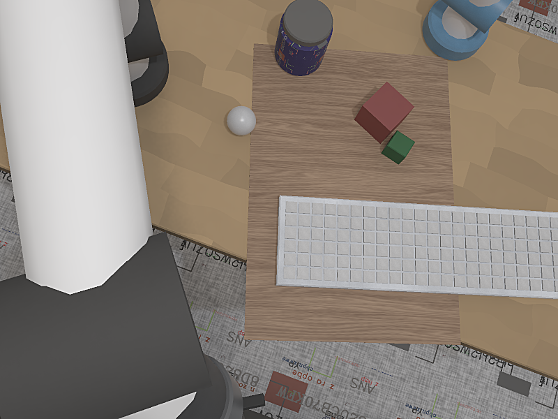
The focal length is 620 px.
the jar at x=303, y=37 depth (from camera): 0.855 metres
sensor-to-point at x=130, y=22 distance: 0.755 metres
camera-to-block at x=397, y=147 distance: 0.907 metres
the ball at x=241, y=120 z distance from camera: 0.886 metres
